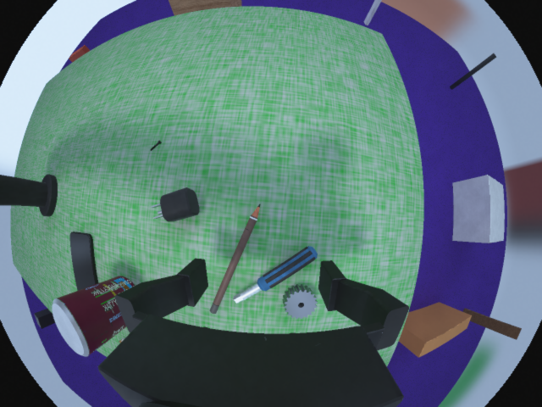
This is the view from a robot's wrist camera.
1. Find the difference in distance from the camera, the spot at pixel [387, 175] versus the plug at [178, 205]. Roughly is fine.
That's about 5 cm.
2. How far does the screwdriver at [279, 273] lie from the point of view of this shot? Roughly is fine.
Around 18 cm.
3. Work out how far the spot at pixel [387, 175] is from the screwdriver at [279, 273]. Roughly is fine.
Just about 19 cm.
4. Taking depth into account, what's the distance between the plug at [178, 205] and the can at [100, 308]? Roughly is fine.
Just about 15 cm.
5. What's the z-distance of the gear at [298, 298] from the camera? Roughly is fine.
18 cm from the camera.
